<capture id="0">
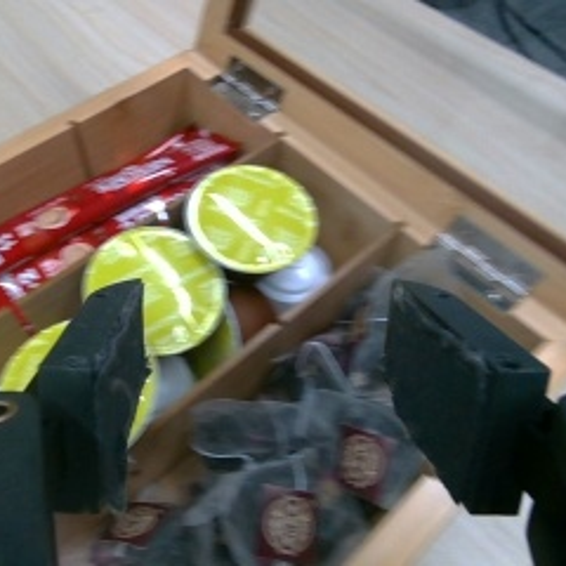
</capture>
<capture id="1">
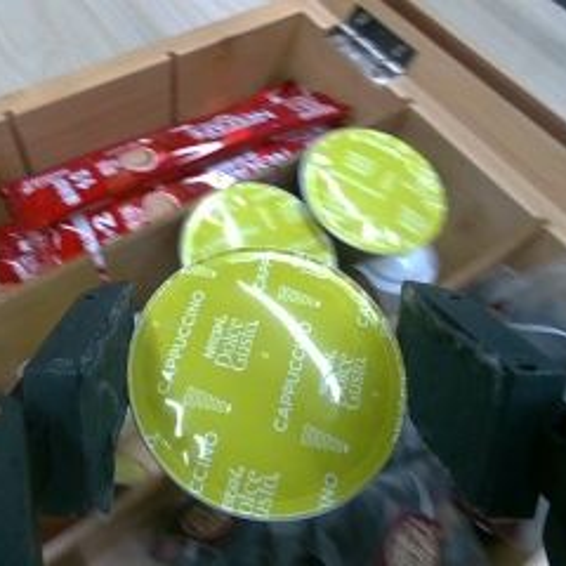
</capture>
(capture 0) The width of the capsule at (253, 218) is 5.5 cm.
